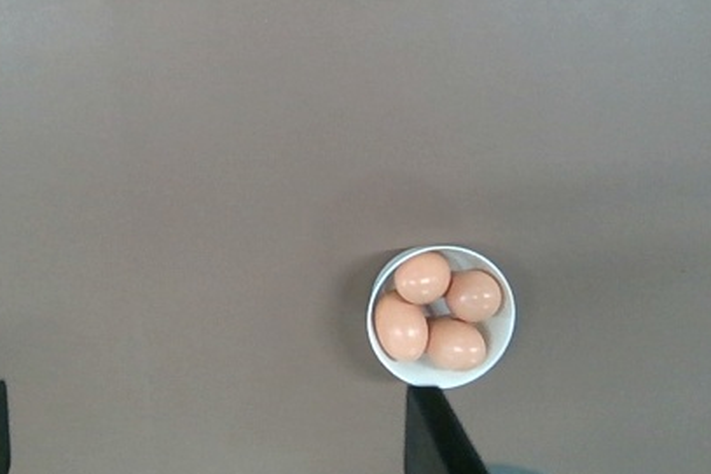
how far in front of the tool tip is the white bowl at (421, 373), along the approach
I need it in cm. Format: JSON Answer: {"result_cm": 36.2}
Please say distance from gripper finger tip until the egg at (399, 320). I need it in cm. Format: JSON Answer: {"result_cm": 39.6}
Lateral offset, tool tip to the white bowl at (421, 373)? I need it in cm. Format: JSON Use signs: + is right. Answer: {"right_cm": 14.6}
